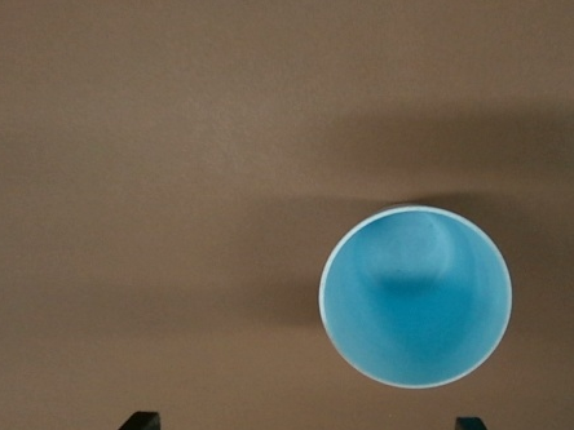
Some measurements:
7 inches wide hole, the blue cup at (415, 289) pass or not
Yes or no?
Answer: Yes.
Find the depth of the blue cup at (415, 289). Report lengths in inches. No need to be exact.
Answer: Approx. 11 inches.
